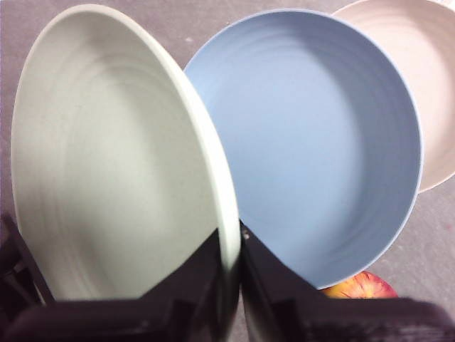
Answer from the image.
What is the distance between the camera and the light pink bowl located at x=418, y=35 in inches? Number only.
13.0

